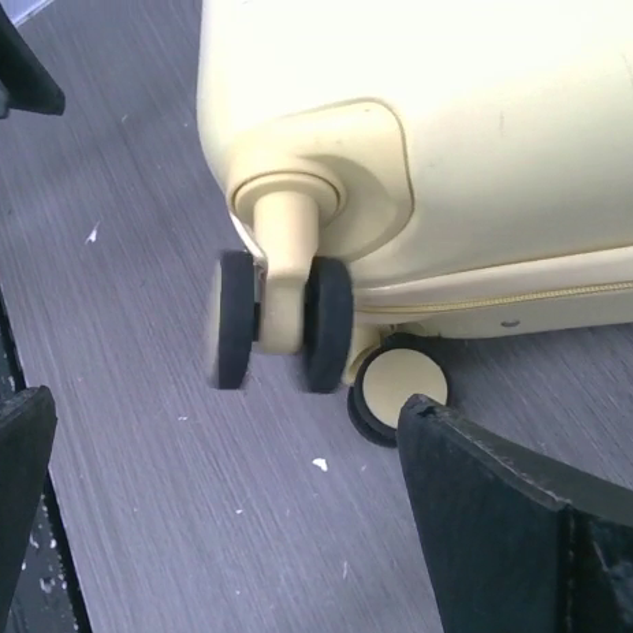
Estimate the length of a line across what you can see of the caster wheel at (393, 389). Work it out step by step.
Actual span ~ 5.9 cm
Opposite edges: (353, 424), (432, 357)
Span in the image = sqrt((432 - 353)**2 + (424 - 357)**2) = 104 px
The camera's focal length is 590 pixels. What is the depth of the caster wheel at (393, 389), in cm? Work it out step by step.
Distance = focal length * actual span / span in the image = 590 * 5.9 / 104 = 33.5 cm
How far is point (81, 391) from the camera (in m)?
0.465
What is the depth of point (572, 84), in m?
0.172
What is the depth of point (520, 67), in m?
0.178
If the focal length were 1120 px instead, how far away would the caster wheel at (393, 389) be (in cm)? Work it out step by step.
Distance = focal length * actual span / span in the image = 1120 * 5.9 / 104 = 63.5 cm
